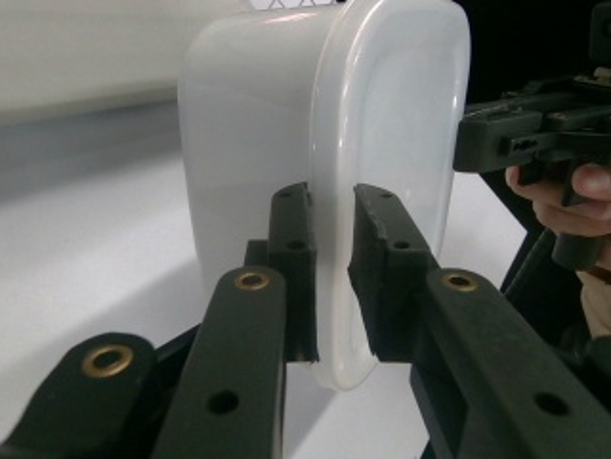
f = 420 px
Give me the range from the camera to the spot at pixel (x=18, y=106). Round it.

approximately 8 in

Find the distance between the spot at pixel (x=140, y=79) and the camera. Round it.

approximately 11 in

Check which of the spot at pixel (x=461, y=347) and the spot at pixel (x=338, y=71) is farther from the camera.

the spot at pixel (x=338, y=71)

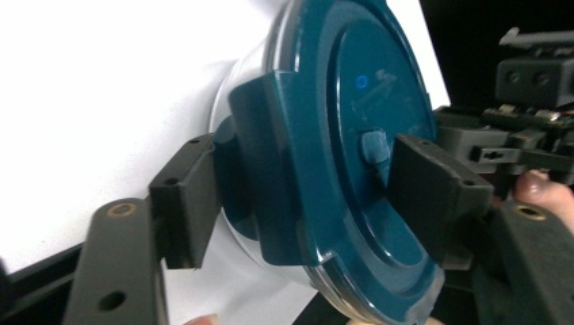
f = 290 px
Give me the range from the camera to the spot at pixel (x=394, y=99). Round it.

approximately 5 in

Find the distance between the spot at pixel (x=454, y=91) and the camera. Round it.

approximately 24 in

Check which of the spot at pixel (x=390, y=280) and the spot at pixel (x=444, y=67) is farther from the camera.

the spot at pixel (x=444, y=67)

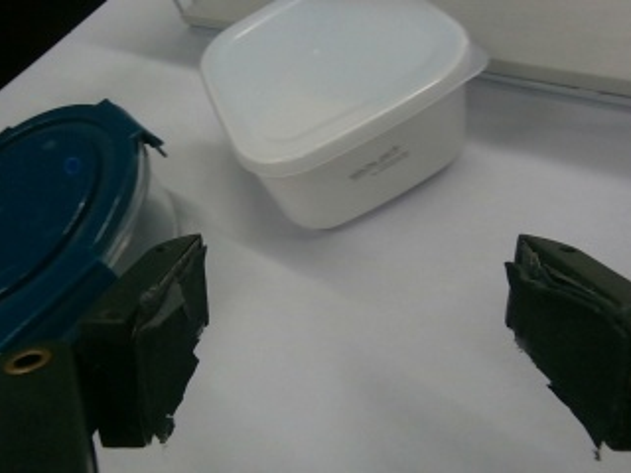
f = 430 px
Give me the range from the camera to the spot at pixel (x=178, y=322). Round it.

approximately 3 in

Find the distance between the spot at pixel (x=109, y=66) and the camera. Round it.

approximately 16 in

Check which of the spot at pixel (x=509, y=117) and the spot at pixel (x=312, y=450) is farther from the camera.

the spot at pixel (x=509, y=117)

